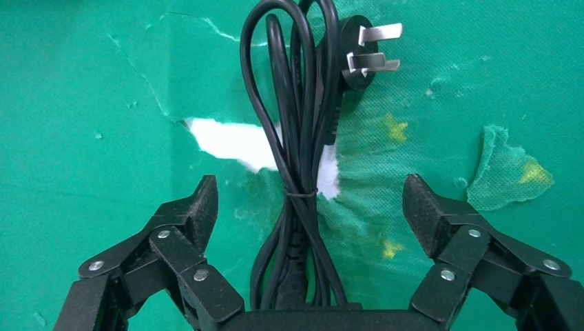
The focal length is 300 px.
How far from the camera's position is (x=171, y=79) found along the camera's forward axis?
8.85 inches

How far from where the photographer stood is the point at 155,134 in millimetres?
236

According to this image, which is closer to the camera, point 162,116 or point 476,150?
point 476,150

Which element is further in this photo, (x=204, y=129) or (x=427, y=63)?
(x=204, y=129)

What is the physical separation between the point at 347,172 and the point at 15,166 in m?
0.310

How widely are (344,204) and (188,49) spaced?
0.518ft

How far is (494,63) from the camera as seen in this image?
0.559 feet

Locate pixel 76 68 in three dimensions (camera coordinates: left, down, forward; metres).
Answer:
(0.180, -0.083, 0.246)

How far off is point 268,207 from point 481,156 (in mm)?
143

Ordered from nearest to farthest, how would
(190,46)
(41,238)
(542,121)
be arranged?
(542,121) → (190,46) → (41,238)

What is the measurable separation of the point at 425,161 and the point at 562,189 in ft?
0.250

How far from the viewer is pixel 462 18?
0.171 m

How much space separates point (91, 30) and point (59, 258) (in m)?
0.211

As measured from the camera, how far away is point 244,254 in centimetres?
23.2

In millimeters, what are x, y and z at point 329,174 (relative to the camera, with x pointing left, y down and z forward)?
(-25, 4, 202)

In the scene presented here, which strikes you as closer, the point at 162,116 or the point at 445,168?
the point at 445,168

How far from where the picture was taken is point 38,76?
258 mm

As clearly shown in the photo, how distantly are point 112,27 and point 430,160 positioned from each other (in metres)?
0.254

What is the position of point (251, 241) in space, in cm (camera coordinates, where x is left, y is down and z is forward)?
(3.2, 5.5, 22.9)

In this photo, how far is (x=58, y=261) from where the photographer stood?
0.933ft

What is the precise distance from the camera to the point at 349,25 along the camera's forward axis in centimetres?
15.2

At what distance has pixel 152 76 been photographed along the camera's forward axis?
22.9 cm

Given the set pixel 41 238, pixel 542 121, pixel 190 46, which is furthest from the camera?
pixel 41 238
